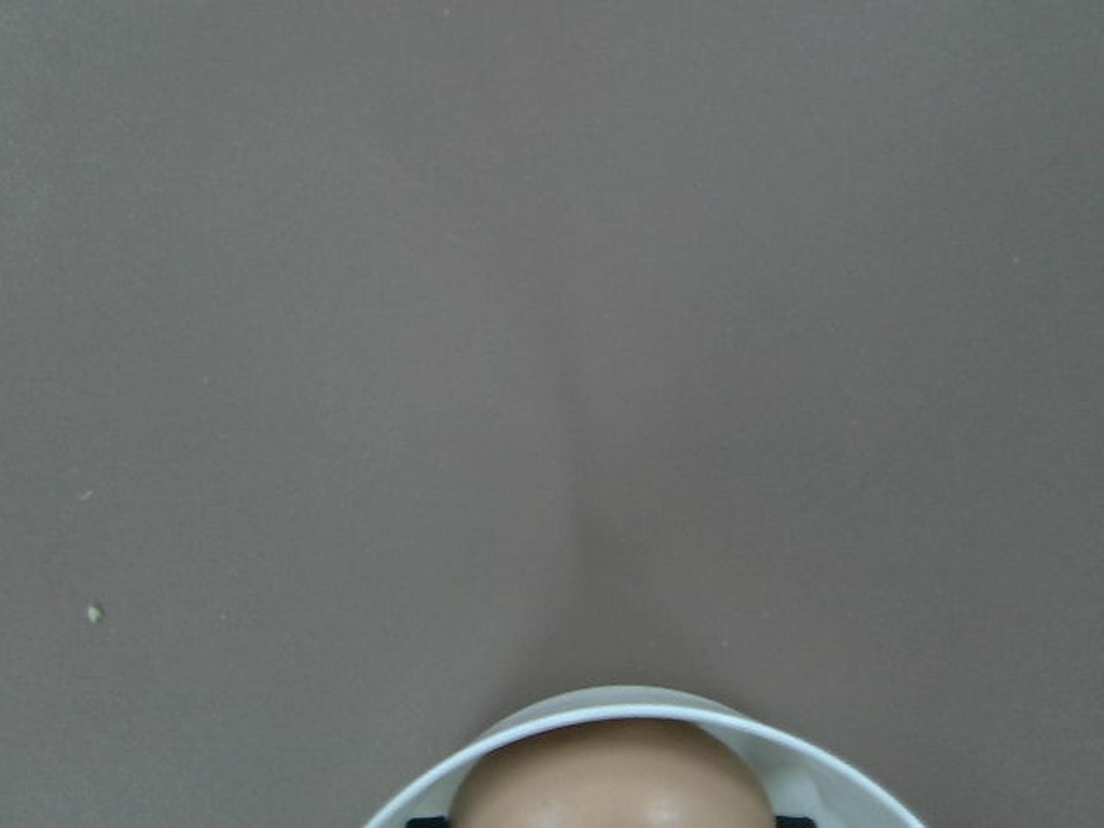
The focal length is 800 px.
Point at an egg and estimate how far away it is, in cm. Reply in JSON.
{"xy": [623, 771], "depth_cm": 13.6}
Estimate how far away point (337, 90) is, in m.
0.176
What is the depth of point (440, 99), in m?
0.176
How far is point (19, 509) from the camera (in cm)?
17.7
